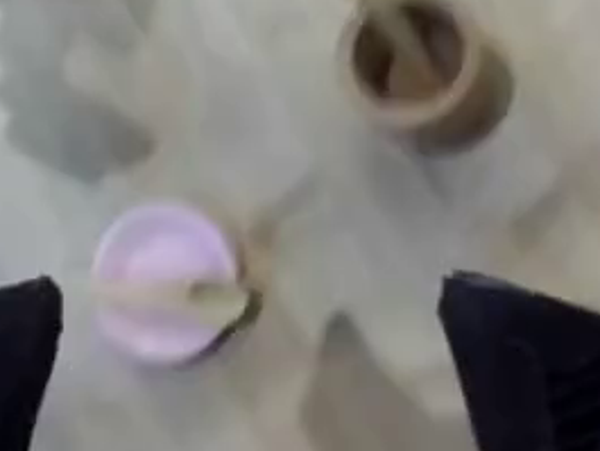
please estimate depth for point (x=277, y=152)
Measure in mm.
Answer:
402 mm
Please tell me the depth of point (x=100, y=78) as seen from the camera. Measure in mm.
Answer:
434 mm
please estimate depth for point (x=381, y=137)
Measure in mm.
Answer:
388 mm
